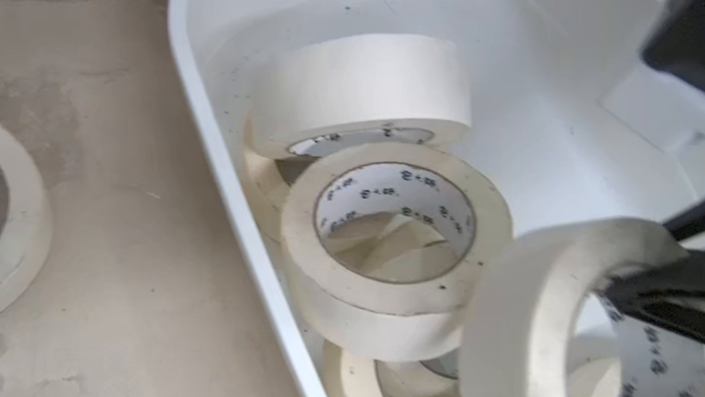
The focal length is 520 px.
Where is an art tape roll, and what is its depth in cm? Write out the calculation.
Position in the image: (382, 86)
Endpoints: (254, 101), (469, 86)
Size in the image = √((469 − 254)² + (101 − 86)²) = 216 px
True size ≈ 10.3 cm
Distance = focal length × true size ÷ size in the image = 520 × 10.3 ÷ 216 = 24.8 cm
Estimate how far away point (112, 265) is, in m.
0.33
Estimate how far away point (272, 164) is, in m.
0.29
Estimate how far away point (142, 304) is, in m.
0.32
